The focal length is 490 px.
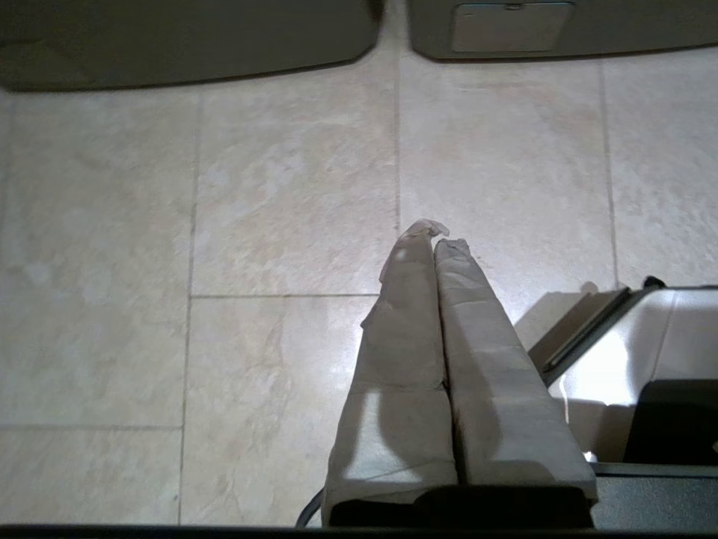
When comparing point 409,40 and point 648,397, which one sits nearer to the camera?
point 648,397

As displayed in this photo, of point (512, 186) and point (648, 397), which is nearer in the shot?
point (648, 397)

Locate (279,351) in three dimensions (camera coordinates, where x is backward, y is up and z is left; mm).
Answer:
(-831, -140, 135)

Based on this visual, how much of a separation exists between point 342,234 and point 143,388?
438mm

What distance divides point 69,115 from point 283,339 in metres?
0.61

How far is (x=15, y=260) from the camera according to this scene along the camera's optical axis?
0.93 metres

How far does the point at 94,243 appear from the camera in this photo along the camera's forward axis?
2.992 feet

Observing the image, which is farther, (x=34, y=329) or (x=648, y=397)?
(x=34, y=329)

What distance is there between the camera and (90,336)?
0.89 metres

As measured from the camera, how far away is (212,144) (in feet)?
2.97

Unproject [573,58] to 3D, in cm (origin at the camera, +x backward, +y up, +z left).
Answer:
(-79.4, 35.4, -35.8)

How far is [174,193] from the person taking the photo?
0.90 meters

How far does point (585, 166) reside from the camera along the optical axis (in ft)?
2.55

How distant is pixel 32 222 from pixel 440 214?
2.482ft

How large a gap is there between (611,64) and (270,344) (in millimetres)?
749

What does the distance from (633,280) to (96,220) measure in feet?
3.07

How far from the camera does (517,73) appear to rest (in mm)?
814

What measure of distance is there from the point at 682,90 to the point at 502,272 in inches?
16.98

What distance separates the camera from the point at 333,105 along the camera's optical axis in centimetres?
86.4

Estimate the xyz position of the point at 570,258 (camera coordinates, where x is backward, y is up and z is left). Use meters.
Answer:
(-0.756, 0.017, -0.336)

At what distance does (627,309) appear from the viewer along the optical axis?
489 mm
